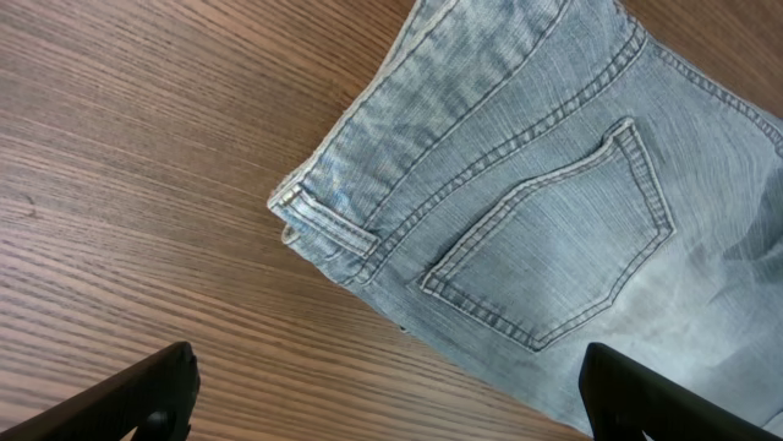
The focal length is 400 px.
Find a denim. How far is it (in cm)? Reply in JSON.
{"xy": [534, 194], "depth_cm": 20.6}
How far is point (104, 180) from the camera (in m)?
0.176
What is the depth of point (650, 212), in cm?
22.5
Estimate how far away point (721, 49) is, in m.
0.232
